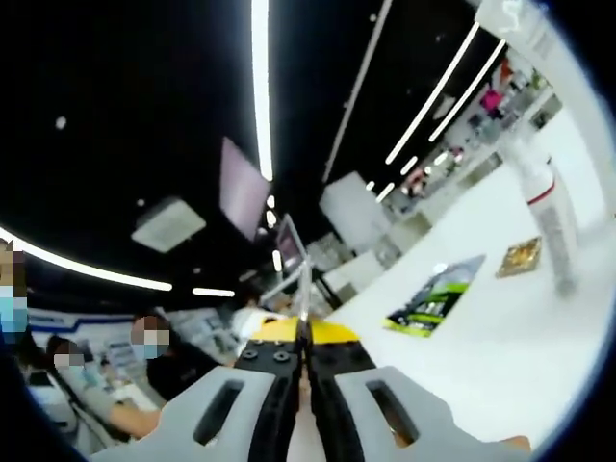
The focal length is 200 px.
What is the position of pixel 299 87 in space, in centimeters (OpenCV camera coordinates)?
(-8.3, -185.4, 219.7)

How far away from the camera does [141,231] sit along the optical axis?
2088 mm

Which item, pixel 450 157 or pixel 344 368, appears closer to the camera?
pixel 344 368

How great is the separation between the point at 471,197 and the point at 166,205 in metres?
3.020

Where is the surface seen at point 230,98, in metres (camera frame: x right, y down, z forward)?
(-0.810, -1.405, 1.760)

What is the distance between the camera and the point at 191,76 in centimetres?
127.8

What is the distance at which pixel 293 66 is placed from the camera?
1865 millimetres

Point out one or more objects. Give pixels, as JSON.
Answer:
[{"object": "white tube", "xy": [548, 218]}]

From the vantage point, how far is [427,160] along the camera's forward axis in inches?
154.46

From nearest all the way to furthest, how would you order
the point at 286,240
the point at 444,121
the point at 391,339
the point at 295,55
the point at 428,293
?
the point at 391,339, the point at 428,293, the point at 286,240, the point at 295,55, the point at 444,121

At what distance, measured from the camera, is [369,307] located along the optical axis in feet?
1.406

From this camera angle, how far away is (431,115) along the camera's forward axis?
3.624 m

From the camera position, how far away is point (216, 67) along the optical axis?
1.342m

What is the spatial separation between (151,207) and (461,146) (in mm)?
5963

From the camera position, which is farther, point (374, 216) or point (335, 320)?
point (374, 216)

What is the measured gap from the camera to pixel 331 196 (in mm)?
4735

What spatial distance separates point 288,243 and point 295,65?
86.69 inches

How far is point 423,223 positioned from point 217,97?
10.246 ft
